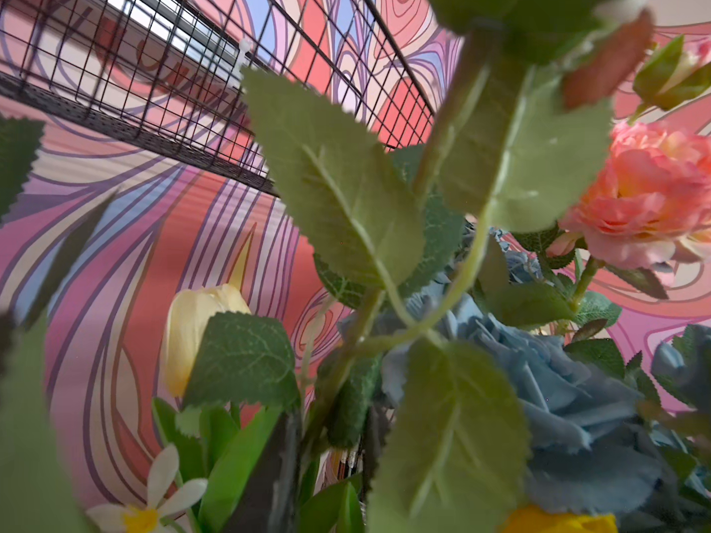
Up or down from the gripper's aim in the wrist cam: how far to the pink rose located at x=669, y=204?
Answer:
Up: 1.3 in
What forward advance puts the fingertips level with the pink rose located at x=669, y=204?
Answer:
2.7 in
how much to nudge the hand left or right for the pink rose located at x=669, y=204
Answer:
Right: 5.7 in
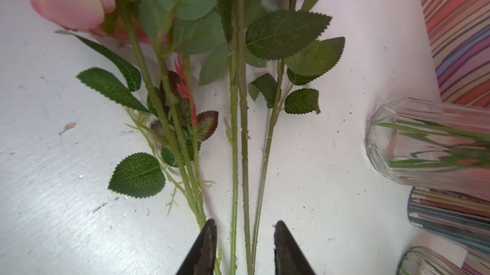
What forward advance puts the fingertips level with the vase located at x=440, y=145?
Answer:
4.4 in
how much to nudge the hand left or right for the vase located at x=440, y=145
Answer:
Right: 8.6 in
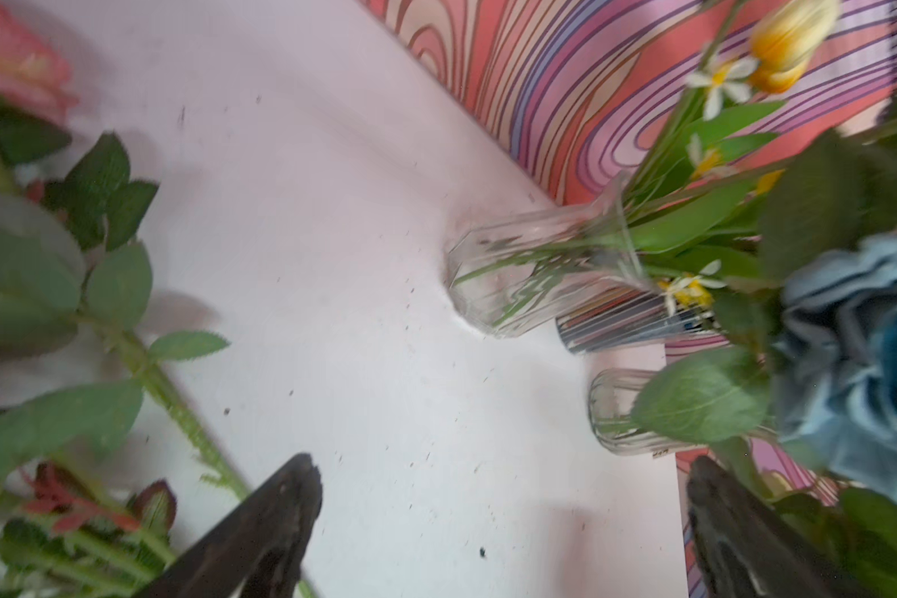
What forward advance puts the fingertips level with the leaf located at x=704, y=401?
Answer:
1.9 in
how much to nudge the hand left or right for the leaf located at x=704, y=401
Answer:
Right: 3.2 in
